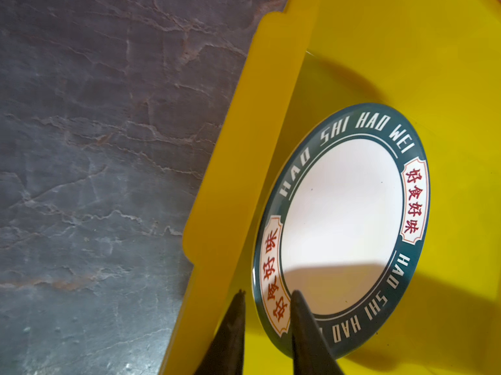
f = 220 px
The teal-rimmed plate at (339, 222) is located 0.090 metres from the end effector's fingertips.
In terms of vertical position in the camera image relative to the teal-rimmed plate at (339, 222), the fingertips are further down.
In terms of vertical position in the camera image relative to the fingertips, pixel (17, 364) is further down.
